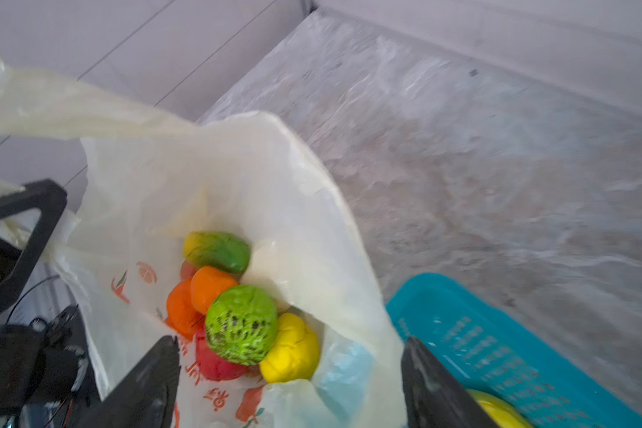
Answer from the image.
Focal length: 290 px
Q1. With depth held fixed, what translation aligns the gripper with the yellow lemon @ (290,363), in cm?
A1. left 0.1 and down 17.9

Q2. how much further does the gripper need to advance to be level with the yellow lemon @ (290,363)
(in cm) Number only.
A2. 11.1

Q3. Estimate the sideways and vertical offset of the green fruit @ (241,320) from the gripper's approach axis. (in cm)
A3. left 4.8 and down 15.0

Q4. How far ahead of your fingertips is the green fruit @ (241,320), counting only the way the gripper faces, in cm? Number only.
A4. 13.2

